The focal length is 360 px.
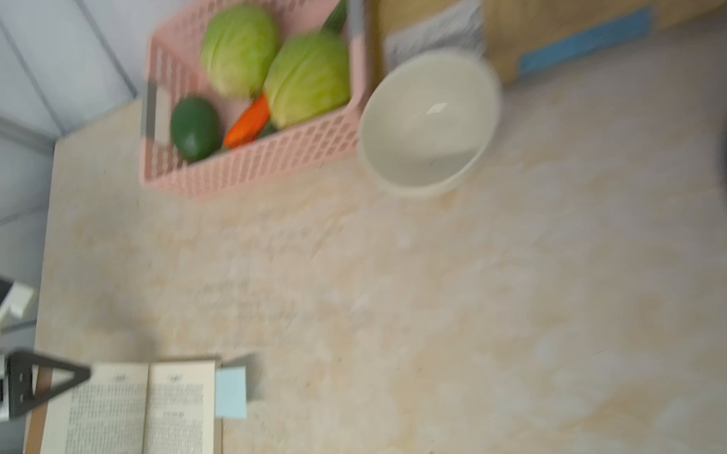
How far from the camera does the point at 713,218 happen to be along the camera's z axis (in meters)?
0.30

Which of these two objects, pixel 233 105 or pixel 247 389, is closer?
pixel 247 389

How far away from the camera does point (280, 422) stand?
0.37 metres

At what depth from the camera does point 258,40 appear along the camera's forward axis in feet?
1.30

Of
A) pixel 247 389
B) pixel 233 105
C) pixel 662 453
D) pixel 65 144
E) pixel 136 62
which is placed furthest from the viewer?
pixel 65 144

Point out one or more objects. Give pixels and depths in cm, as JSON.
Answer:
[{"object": "blue sticky note", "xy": [232, 393], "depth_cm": 39.4}, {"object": "white bowl", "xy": [433, 123], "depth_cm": 35.6}]

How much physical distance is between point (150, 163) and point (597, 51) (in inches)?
18.16

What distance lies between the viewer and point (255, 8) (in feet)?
1.32

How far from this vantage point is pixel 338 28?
0.41 metres

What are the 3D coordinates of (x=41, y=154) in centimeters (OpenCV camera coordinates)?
(-67.5, -14.6, 67.0)

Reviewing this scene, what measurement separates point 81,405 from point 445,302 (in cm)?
42.6

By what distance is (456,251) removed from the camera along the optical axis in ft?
1.16

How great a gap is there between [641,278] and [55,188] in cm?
89.8

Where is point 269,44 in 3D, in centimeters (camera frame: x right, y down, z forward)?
(-10.6, -18.5, 40.5)

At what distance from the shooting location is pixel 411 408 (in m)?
0.33

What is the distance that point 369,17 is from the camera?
0.41m

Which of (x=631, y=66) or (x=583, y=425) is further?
(x=631, y=66)

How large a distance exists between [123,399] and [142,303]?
0.13 metres
